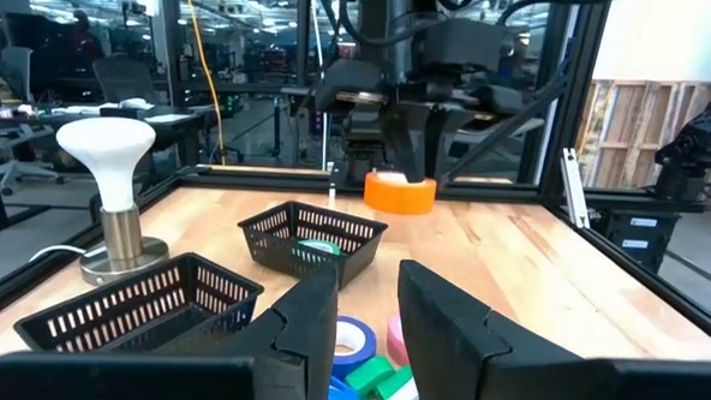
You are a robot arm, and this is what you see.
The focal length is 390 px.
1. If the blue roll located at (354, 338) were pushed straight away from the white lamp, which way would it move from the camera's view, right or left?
right
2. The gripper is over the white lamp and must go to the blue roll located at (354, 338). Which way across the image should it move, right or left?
right
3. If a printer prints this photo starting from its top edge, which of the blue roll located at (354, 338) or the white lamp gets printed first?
the white lamp
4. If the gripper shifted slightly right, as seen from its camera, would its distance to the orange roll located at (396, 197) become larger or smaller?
smaller
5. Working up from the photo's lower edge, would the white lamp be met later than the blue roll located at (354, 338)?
yes
